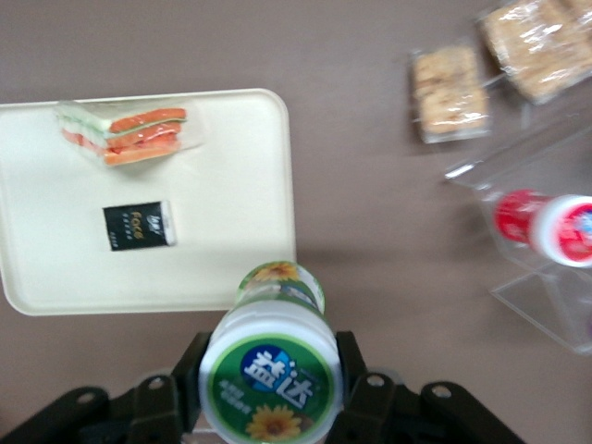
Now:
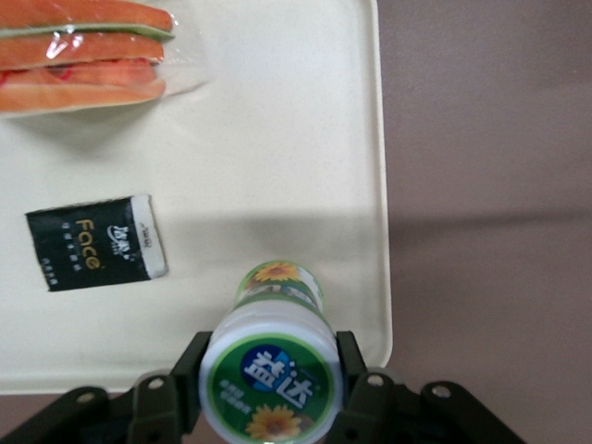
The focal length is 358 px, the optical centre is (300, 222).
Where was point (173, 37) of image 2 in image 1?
[186, 121]
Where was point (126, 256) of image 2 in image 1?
[156, 232]
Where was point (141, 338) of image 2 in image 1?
[158, 281]
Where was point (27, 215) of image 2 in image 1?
[103, 208]
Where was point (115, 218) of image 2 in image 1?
[152, 212]
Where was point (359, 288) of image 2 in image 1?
[280, 253]
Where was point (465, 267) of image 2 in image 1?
[335, 244]
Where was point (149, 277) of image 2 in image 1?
[167, 244]
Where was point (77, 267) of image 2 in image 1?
[129, 237]
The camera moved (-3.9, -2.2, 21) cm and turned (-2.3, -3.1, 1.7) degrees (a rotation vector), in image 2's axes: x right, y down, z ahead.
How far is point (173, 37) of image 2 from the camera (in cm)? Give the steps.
In image 1: (186, 121)
Lens distortion: small
Without the rotation = (186, 121) rotated by (2.3, 3.1, -1.7) degrees = (203, 110)
Shift in y = 110 - 37 = 73 px
Pixels from centre = 110 - 222 = -112 px
Depth = (focal length * move down - pixels from centre * move ahead) / shift = (358 * (-2.2) - (-112) * 21) / 73 = (-787.6 - (-2352)) / 73 = 1564.4 / 73 = 21.4 cm
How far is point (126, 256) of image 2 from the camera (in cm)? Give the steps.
In image 1: (156, 232)
Lens distortion: small
Without the rotation = (156, 232) rotated by (2.3, 3.1, -1.7) degrees = (178, 221)
Shift in x = 178 - 126 = 52 px
Pixels from centre = 178 - 300 = -122 px
Depth = (focal length * move right - pixels from centre * move ahead) / shift = (358 * (-3.9) - (-122) * 21) / 52 = (-1396.2 - (-2562)) / 52 = 1165.8 / 52 = 22.4 cm
